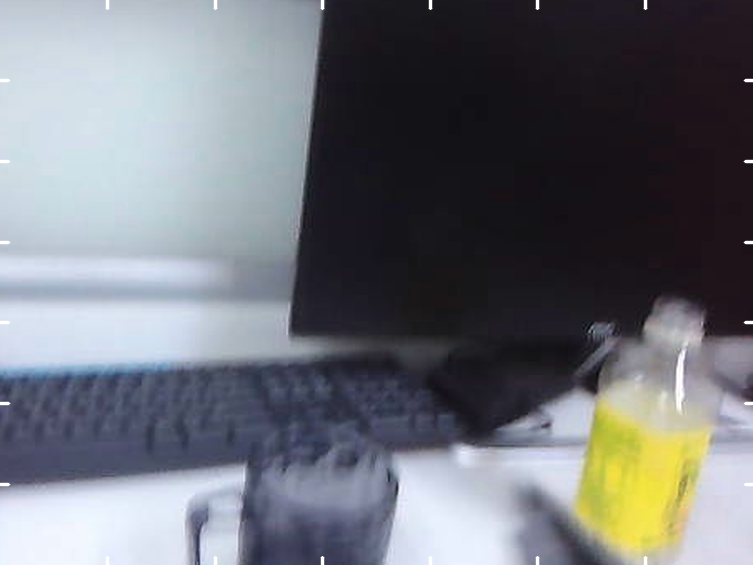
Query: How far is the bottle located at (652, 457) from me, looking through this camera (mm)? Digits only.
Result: 453
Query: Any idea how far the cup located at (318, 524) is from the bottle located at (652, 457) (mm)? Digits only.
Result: 231
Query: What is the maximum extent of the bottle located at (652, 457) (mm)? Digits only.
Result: 163
